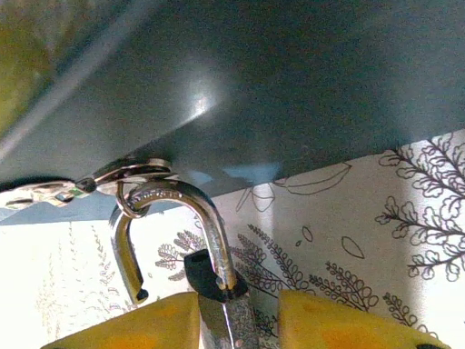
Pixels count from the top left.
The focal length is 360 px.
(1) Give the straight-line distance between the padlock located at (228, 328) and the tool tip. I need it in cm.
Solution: 0.6 cm
